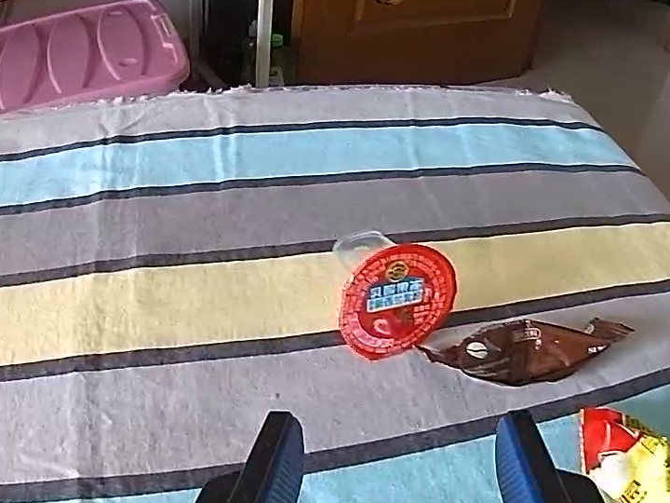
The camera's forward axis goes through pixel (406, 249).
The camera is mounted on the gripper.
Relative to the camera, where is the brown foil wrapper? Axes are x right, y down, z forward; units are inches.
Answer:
[1.9, 1.2, 8.7]
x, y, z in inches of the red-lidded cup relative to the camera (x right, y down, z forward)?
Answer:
[0.0, 0.4, 8.4]
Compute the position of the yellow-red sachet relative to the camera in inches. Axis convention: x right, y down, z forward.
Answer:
[3.4, 2.6, 7.2]
